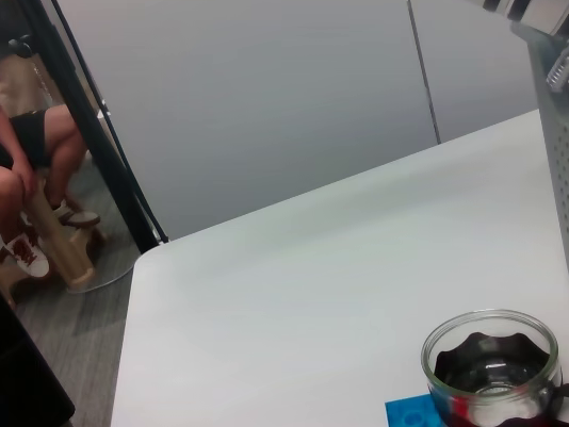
dist the surface at 191,169 to the teacup near 493,365 (meters)?
Answer:
The distance separating the surface at 191,169 and the teacup near 493,365 is roughly 0.519 m.
depth of the surface at 549,136
I need it in meters.
Answer:
Measured from the camera, the surface at 549,136 is 0.392 m away.
Need depth of the blue block near 417,419 from the camera. I need it in meters.
Answer:
The camera sees the blue block near 417,419 at a depth of 0.378 m.
